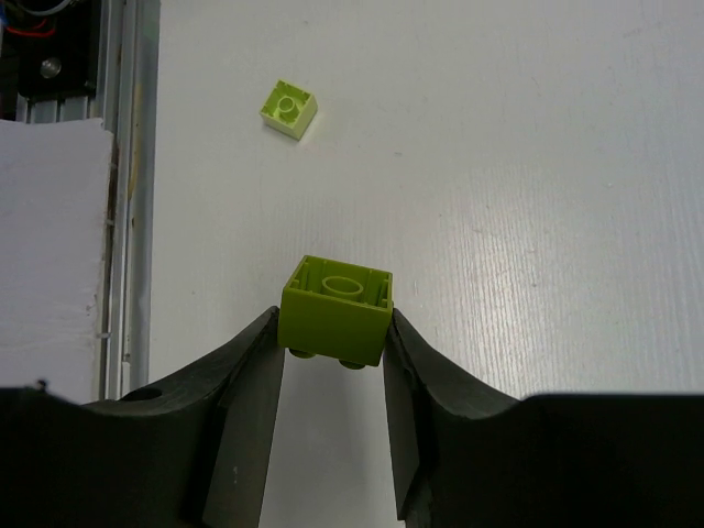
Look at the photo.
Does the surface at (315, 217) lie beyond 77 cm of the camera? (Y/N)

N

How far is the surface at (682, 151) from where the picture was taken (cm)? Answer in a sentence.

The distance from the camera to the surface at (682, 151) is 30.2 cm.

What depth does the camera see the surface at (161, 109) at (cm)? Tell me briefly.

The surface at (161, 109) is at a depth of 36.7 cm.

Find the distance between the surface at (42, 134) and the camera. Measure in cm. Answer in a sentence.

From the lens, the surface at (42, 134) is about 37.4 cm away.

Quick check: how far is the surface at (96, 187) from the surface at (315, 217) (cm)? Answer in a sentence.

The real-world distance between the surface at (96, 187) and the surface at (315, 217) is approximately 19.0 cm.

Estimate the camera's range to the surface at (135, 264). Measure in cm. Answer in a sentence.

The distance between the camera and the surface at (135, 264) comes out to 35.3 cm.

